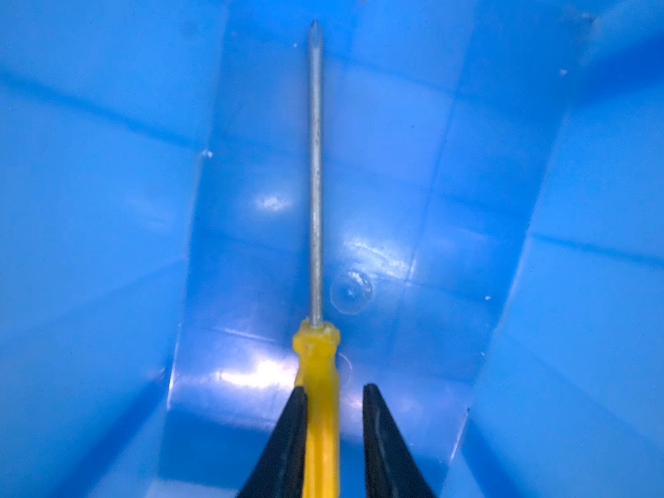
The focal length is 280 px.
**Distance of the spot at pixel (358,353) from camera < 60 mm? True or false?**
false

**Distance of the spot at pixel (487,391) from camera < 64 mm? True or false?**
false

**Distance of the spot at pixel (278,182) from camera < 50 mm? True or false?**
false

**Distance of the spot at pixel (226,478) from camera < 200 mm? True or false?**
true

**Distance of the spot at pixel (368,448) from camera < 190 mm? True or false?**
true

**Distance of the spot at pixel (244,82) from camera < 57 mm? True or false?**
false

